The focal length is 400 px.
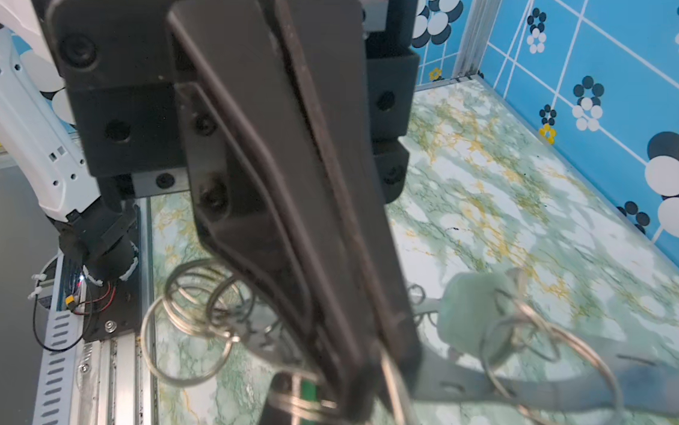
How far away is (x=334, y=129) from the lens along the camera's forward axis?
0.082 metres

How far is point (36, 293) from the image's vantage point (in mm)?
468

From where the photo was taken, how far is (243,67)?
7.8cm

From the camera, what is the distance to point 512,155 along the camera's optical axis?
1.953ft

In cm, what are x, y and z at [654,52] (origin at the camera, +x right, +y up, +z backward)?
(42.7, 21.0, -58.4)

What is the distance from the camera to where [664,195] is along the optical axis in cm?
60.8

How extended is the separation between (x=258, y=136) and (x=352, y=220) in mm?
24

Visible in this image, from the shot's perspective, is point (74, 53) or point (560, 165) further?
point (560, 165)

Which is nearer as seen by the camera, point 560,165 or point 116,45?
point 116,45

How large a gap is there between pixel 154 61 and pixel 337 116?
0.046m

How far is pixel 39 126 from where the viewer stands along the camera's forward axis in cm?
34.9

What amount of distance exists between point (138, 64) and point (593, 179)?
75.2 cm

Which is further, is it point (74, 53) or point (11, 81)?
point (11, 81)

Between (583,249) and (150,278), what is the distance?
1.722 feet

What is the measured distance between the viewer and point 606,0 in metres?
0.620

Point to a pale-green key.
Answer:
(468, 313)

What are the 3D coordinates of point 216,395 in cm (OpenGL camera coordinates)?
(-13.0, -17.7, -43.6)

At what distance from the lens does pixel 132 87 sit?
0.304ft
